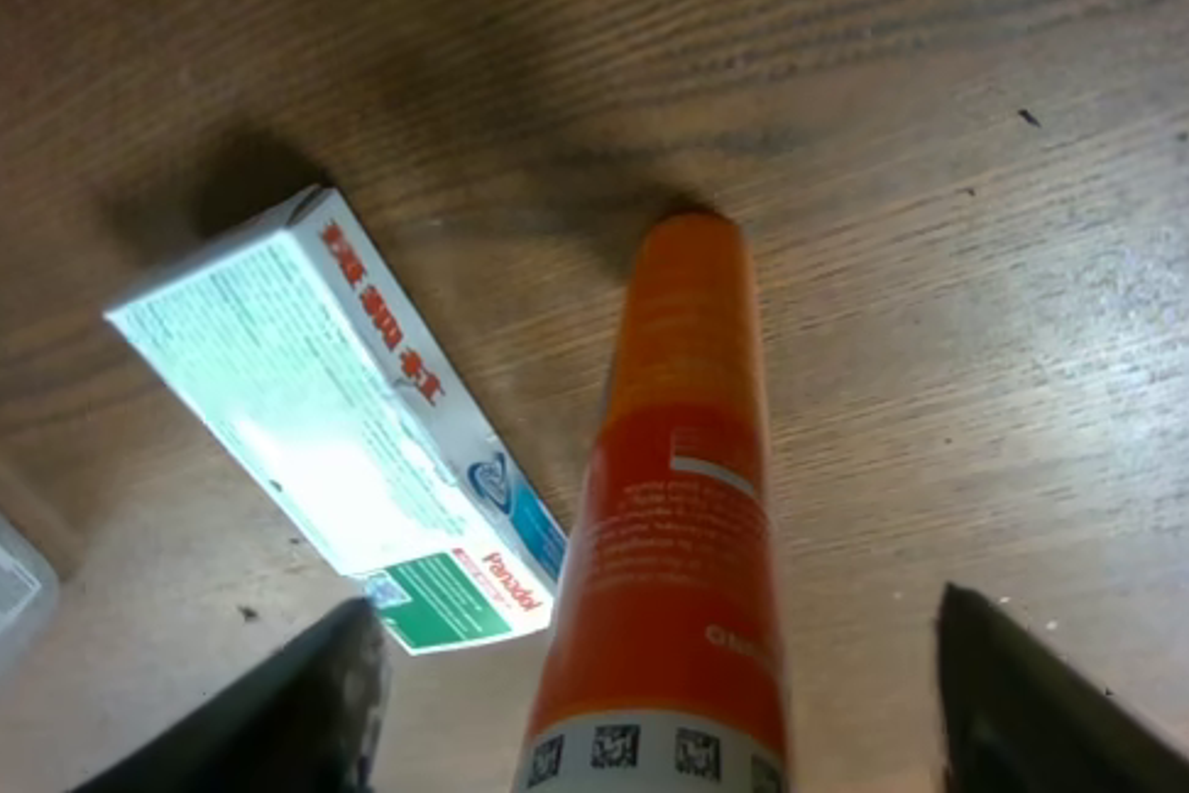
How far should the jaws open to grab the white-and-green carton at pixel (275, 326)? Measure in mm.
Looks like 53 millimeters.

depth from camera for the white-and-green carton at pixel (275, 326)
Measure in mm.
Looks like 165 millimeters.

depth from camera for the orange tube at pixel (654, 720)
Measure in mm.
Roughly 68 millimeters from the viewpoint.

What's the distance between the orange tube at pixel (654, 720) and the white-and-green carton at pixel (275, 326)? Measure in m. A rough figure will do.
Looks like 0.13 meters.

